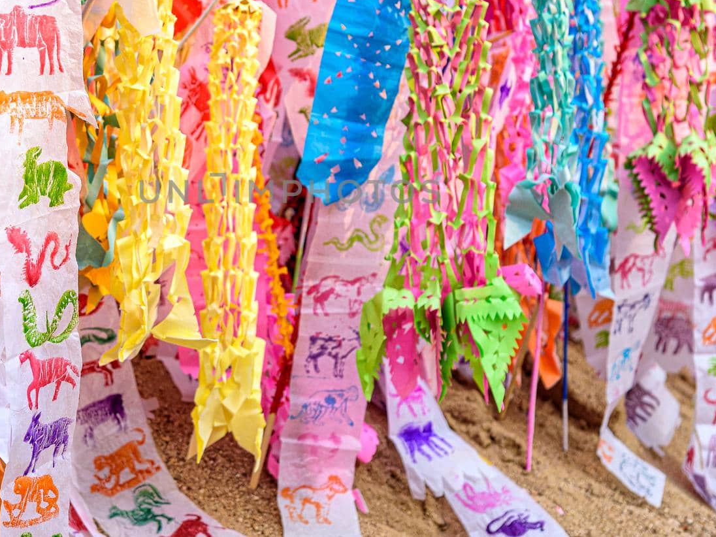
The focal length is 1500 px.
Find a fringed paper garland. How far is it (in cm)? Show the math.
Location: (230, 239)
Edges: (233, 1), (255, 462)
Size in the image = sqrt((255 - 233)^2 + (462 - 1)^2) = 462 px
Physical size ≈ 43.0 cm
Distance = focal length * physical size / size in the image = 1500 * 43.0 / 462 = 139.6 cm
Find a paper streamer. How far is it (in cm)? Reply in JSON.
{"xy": [360, 52], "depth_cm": 142.4}
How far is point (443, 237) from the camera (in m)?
1.392
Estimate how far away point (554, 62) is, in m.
1.529
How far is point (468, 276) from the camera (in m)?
1.395
